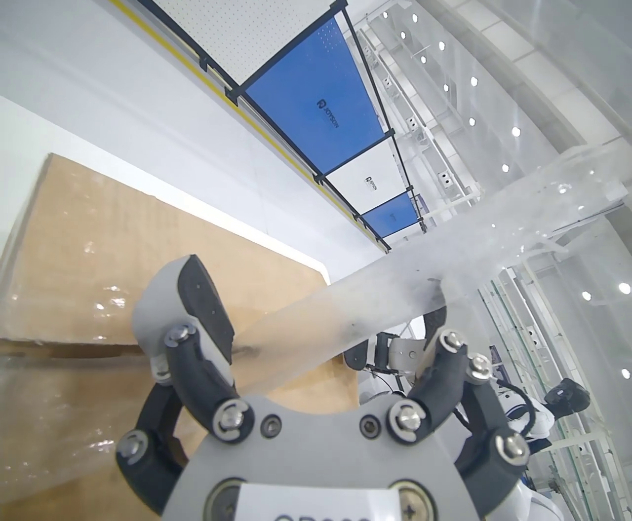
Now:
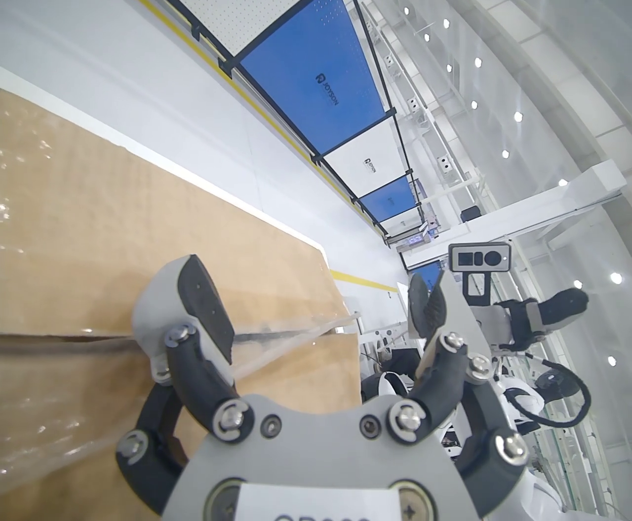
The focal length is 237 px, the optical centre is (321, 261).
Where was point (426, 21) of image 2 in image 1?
[422, 44]
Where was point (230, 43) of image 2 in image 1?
[236, 73]
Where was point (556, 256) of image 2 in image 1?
[563, 268]
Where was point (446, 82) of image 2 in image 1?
[444, 101]
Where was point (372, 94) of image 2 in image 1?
[371, 116]
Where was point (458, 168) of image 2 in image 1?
[459, 183]
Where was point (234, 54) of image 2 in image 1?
[239, 83]
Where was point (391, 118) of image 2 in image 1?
[390, 138]
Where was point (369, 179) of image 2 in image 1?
[370, 197]
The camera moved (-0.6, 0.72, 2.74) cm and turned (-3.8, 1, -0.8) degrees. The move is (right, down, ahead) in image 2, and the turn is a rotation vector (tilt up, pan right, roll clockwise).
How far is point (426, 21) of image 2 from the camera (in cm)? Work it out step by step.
In image 1: (422, 44)
Lens distortion: too large to triangulate
Depth ≈ 572.7 cm
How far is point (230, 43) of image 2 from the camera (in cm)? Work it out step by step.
In image 1: (236, 73)
Lens distortion: too large to triangulate
Depth ≈ 173.0 cm
